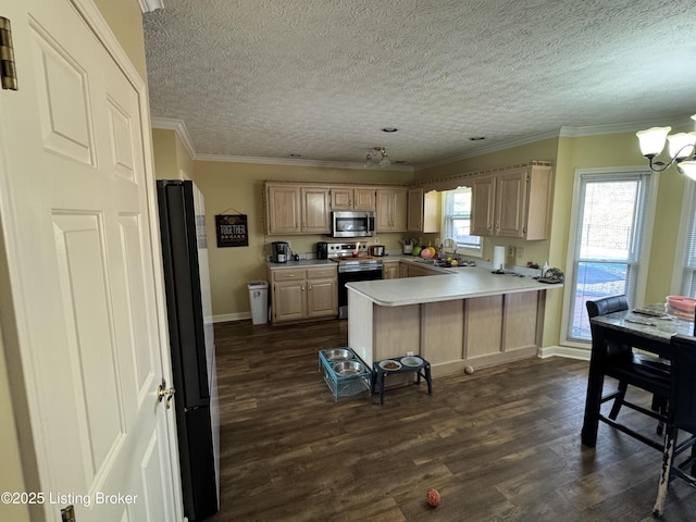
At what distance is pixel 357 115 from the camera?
2887 millimetres

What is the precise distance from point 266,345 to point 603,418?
11.1 feet

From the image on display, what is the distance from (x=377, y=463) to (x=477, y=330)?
1858mm

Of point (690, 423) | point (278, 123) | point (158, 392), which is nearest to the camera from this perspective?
point (158, 392)

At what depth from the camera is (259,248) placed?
5113mm

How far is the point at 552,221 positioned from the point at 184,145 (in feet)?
13.8

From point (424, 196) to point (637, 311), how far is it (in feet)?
10.9

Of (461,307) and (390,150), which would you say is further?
(390,150)

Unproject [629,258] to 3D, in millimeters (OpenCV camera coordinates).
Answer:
(2953, -29, 3330)

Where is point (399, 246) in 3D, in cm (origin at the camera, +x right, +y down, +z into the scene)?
(99, -28, 605)

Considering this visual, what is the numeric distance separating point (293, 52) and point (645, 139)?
2.16m

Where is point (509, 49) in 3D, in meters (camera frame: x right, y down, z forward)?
(0.90, -1.18, 1.76)

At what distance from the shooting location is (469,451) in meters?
2.20

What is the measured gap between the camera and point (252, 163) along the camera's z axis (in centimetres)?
489

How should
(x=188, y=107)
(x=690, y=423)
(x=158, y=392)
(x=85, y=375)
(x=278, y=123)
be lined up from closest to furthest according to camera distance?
(x=85, y=375)
(x=158, y=392)
(x=690, y=423)
(x=188, y=107)
(x=278, y=123)

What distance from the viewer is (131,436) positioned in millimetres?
950

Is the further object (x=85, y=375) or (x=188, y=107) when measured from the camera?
(x=188, y=107)

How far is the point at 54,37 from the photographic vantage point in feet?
2.10

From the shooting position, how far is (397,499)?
1.83m

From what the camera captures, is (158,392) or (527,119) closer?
(158,392)

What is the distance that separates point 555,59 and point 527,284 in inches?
85.9

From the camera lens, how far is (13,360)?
48cm

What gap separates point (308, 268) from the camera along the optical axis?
4797 millimetres
